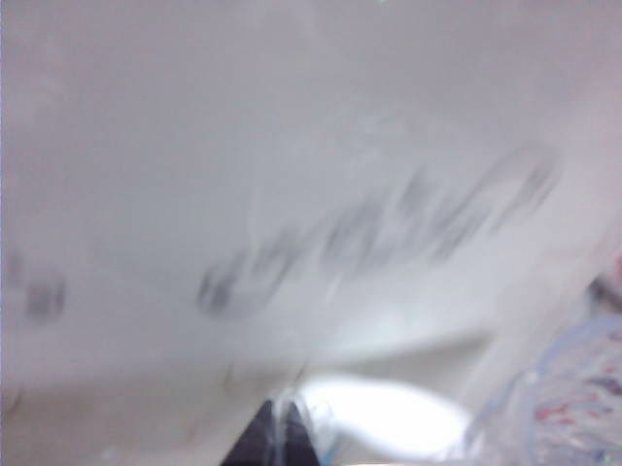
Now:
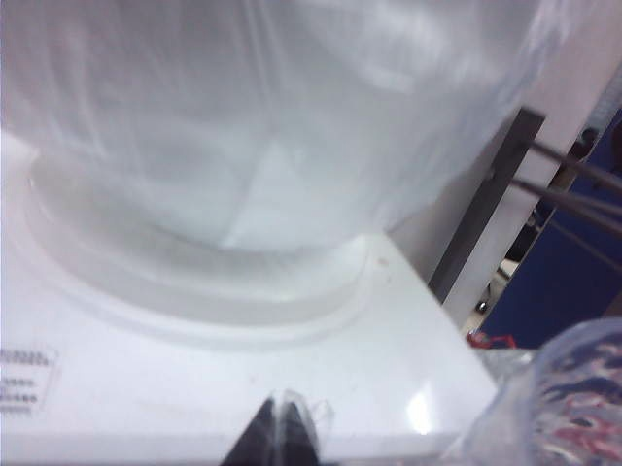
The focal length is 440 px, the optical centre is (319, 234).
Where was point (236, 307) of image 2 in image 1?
out of view
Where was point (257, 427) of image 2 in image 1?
on the gripper
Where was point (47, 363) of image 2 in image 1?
out of view
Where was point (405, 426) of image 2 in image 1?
out of view
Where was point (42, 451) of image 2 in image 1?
out of view
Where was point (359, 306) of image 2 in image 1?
out of view
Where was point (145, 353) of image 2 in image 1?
out of view
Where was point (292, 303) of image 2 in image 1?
out of view
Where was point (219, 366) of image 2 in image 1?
out of view
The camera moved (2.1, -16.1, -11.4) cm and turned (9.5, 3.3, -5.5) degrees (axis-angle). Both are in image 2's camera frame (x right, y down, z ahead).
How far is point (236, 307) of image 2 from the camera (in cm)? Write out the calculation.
Match in image 1: out of view, so can't triangulate
Depth ≈ 20.1 cm
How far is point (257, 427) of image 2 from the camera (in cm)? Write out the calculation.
Match in image 1: it moves with the camera, so can't triangulate
Depth ≈ 8.4 cm
